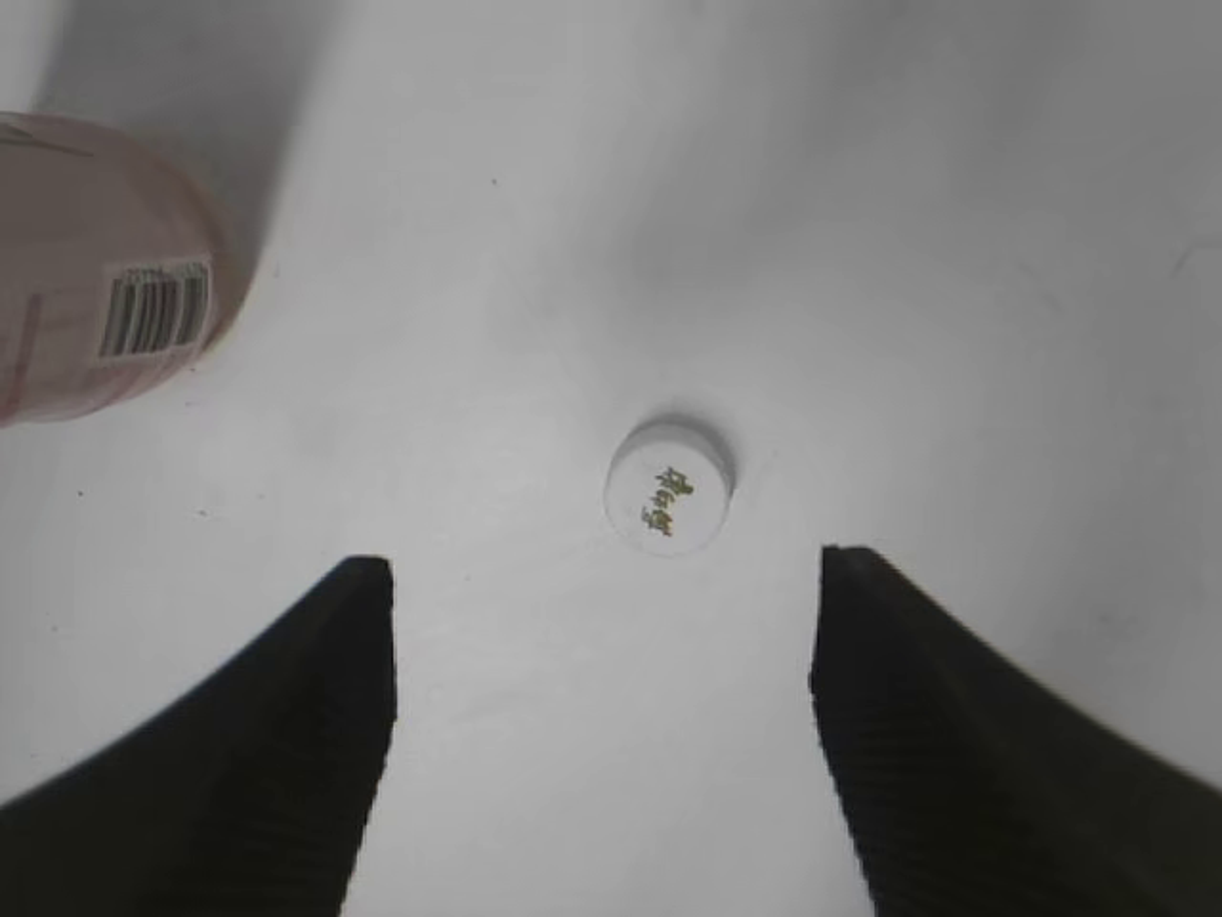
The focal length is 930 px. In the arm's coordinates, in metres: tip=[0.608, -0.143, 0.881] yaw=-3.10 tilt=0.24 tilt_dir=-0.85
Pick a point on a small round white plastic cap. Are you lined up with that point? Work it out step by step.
Small round white plastic cap: at (669, 482)
Spot straight below the gripper: (654, 463)
Gap right in the image ≈ 0.004 m
Gap up in the image ≈ -0.004 m
Image right, in the arm's axes = (cos(yaw), sin(yaw)) = (cos(-3.10), sin(-3.10)) = (-0.999, -0.042)
Image up, in the arm's axes = (-sin(yaw), cos(yaw)) = (0.042, -0.999)
Move = gap right · image right + gap up · image up = 0.004 · (-0.999, -0.042) + (-0.004) · (0.042, -0.999) = (-0.004, 0.004) m
Goal = tip + move = (0.608, -0.143) + (-0.004, 0.004) = (0.604, -0.139) m
Distance to move = √((-0.004)² + 0.004²) = 0.006 m
Lined up (within 0.02 m)? 0.006 < 0.02, so yes
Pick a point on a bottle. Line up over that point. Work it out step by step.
Bottle: at (117, 266)
Spot straight below the gripper: (654, 463)
Gap right in the image ≈ -0.094 m
Gap up in the image ≈ 0.041 m
Image right, in the arm's axes = (cos(yaw), sin(yaw)) = (cos(-3.10), sin(-3.10)) = (-0.999, -0.042)
Image up, in the arm's axes = (-sin(yaw), cos(yaw)) = (0.042, -0.999)
Move = gap right · image right + gap up · image up = -0.094 · (-0.999, -0.042) + 0.041 · (0.042, -0.999) = (0.096, -0.037) m
Goal = tip + move = (0.608, -0.143) + (0.096, -0.037) = (0.704, -0.180) m
Distance to move = √(0.096² + (-0.037)²) = 0.103 m
Lined up already (within 0.02 m)? 0.103 ≥ 0.02, so no
